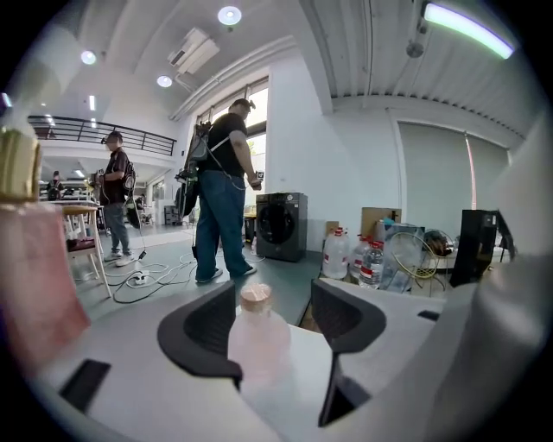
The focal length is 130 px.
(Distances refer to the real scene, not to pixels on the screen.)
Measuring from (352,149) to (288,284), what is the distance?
220.1 centimetres

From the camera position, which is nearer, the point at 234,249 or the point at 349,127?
the point at 234,249

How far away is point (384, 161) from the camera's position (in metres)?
1.60

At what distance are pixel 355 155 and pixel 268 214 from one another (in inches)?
67.03

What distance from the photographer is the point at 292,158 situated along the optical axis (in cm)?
228.3

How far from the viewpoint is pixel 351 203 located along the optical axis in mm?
1907

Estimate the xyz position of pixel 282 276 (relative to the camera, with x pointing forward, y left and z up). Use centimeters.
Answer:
(127.5, -7.5, -59.1)

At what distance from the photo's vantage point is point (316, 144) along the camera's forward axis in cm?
206.2

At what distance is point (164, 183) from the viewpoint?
15.507 ft

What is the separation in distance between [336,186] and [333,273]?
54.05 inches

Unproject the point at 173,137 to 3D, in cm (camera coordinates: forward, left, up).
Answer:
(421.1, 441.9, 353.8)

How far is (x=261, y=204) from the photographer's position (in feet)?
5.64

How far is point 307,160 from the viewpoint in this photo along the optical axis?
2.17 meters

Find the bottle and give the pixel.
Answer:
[257, 341]

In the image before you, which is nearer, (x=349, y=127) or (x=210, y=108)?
(x=349, y=127)

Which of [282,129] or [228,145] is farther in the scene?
[282,129]

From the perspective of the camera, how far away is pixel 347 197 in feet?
6.31

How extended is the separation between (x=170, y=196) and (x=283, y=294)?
5.89m
